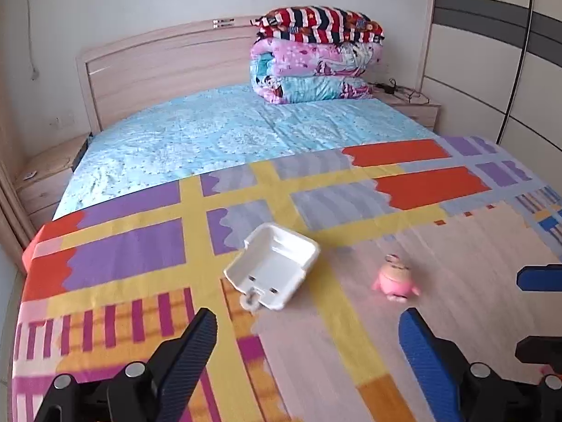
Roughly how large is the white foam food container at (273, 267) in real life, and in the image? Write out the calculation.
True size ≈ 6.3 cm
Edges: (248, 297), (293, 231)
Size in pixels = √((293 − 248)² + (297 − 231)²) = 80 px
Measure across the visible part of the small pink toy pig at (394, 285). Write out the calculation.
True size ≈ 2.9 cm
Edges: (386, 297), (408, 266)
Size in pixels = √((408 − 386)² + (297 − 266)²) = 38 px
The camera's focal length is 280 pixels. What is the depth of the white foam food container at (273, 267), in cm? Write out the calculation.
Depth = focal length × true size ÷ size in pixels = 280 × 6.3 ÷ 80 = 22.1 cm
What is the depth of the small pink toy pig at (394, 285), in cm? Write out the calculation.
Depth = focal length × true size ÷ size in pixels = 280 × 2.9 ÷ 38 = 21.4 cm
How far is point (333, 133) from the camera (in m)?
1.056
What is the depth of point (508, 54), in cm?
116.2
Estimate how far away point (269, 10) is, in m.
1.246
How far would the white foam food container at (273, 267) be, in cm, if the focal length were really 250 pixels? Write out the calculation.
Depth = focal length × true size ÷ size in pixels = 250 × 6.3 ÷ 80 = 19.7 cm
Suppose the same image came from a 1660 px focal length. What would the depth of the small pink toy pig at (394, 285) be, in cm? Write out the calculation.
Depth = focal length × true size ÷ size in pixels = 1660 × 2.9 ÷ 38 = 126.7 cm
